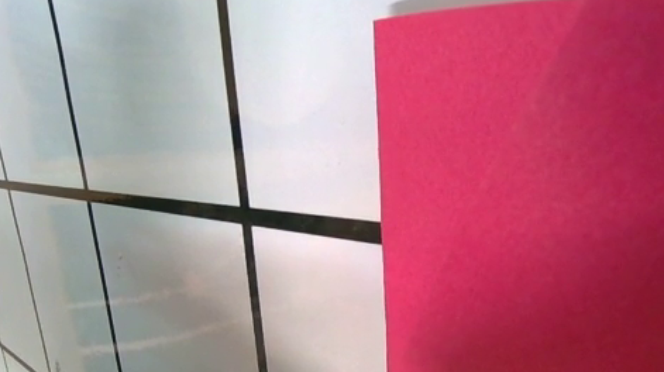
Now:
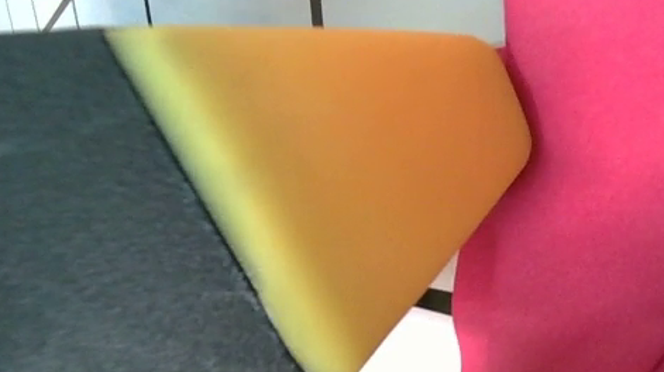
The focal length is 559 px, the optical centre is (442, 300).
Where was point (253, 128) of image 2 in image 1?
out of view
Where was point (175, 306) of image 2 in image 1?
out of view
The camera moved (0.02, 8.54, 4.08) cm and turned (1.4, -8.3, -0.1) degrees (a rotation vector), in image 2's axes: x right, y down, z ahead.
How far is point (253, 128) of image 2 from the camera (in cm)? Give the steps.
Match in image 1: out of view, so can't triangulate
Estimated depth ≈ 4.4 cm
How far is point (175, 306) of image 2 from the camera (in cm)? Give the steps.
Match in image 1: out of view, so can't triangulate
Estimated depth ≈ 4.6 cm
